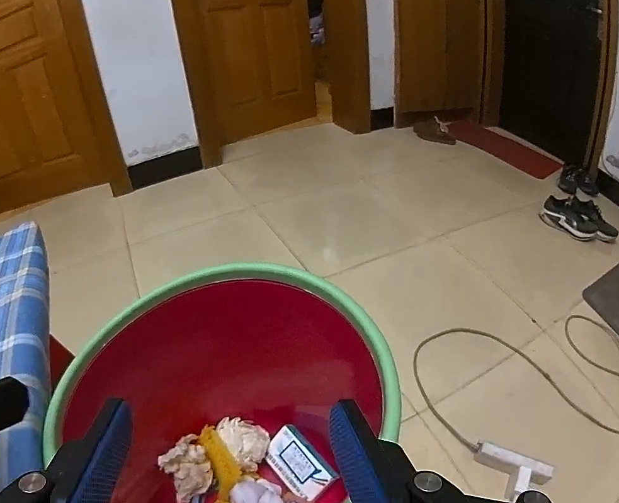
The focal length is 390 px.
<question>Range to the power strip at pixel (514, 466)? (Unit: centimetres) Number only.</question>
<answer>61.2</answer>
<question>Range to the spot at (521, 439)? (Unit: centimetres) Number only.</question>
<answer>69.5</answer>
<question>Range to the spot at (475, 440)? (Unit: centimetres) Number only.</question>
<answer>70.4</answer>
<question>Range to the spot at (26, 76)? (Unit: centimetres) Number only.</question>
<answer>132.9</answer>
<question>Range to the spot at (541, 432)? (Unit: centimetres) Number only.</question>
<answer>70.1</answer>
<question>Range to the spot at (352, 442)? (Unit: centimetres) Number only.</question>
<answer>9.4</answer>
